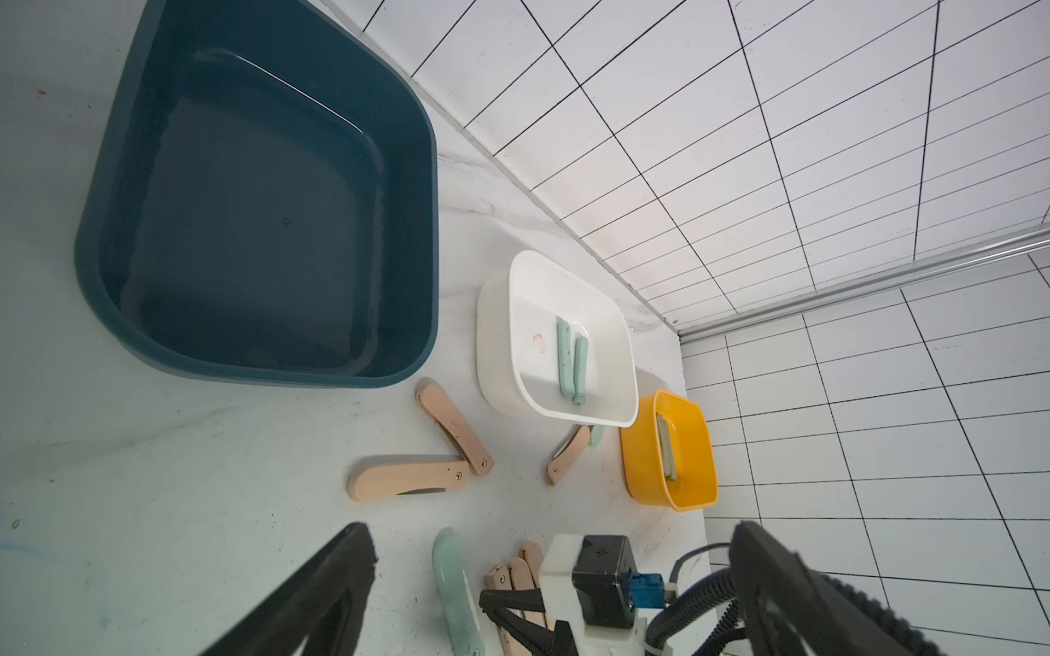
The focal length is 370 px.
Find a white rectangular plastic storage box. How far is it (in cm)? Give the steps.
Location: (523, 302)
Edges: (553, 416), (564, 269)
Size in the image = sqrt((564 - 553)^2 + (416 - 269)^2) = 147 px
Physical size ≈ 17.0 cm
Distance from the camera = focal length * physical size / size in the image = 370 * 17.0 / 147 = 42.8 cm
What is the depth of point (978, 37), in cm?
39.2
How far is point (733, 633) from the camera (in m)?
0.196
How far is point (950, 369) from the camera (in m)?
0.655
